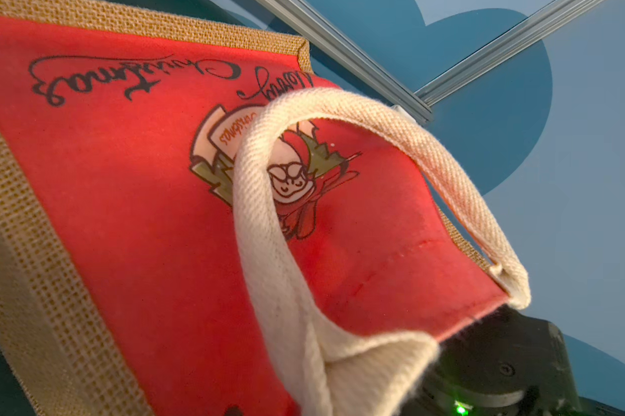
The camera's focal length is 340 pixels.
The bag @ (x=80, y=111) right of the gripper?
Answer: No.
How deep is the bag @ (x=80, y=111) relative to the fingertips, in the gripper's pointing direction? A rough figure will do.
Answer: 0.08 m.
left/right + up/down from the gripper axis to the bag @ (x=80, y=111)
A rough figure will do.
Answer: 0.08 m left and 0.06 m up.
